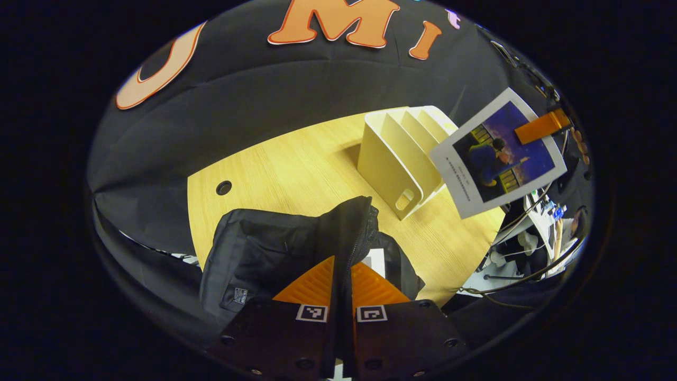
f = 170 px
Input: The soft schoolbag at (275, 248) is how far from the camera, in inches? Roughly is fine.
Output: The camera is 13 in from the soft schoolbag at (275, 248).
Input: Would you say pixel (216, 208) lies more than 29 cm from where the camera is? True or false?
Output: true
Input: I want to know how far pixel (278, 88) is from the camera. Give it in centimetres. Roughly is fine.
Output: 37 cm, roughly.
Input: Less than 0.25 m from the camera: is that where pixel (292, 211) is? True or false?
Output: false
